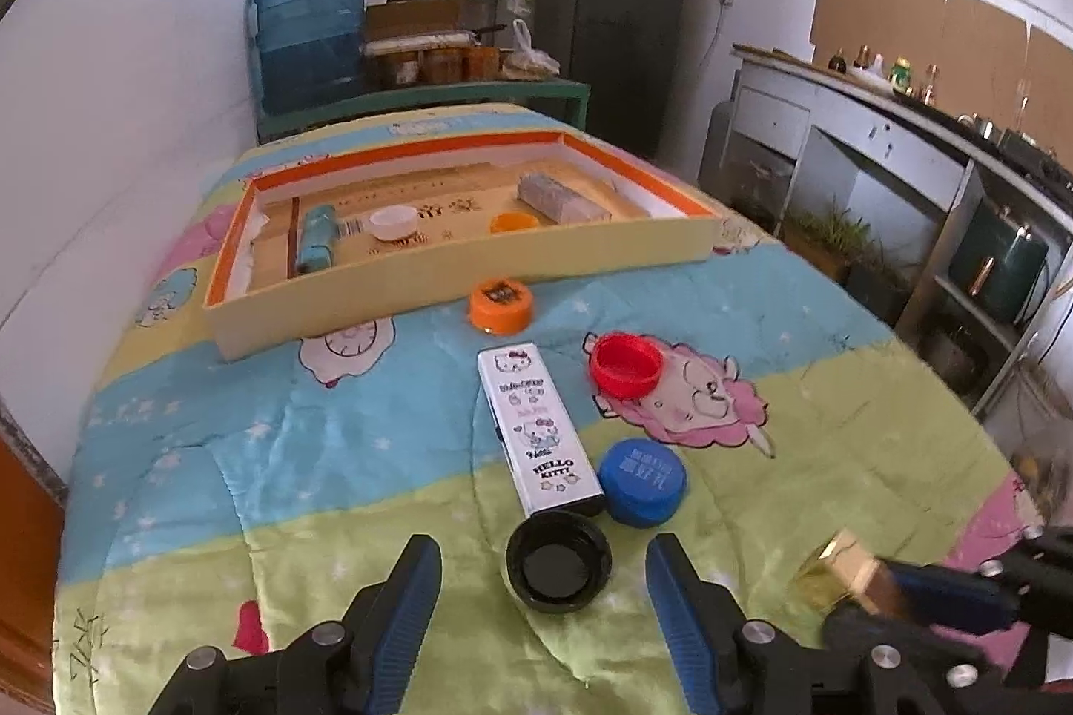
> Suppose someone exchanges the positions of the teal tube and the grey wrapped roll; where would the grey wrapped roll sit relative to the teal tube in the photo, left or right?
left
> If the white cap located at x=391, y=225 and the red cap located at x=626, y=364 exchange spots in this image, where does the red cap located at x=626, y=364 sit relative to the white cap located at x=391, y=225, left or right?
left
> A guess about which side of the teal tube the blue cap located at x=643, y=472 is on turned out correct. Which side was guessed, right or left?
right
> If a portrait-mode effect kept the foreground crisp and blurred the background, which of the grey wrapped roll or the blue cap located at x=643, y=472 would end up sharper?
the blue cap
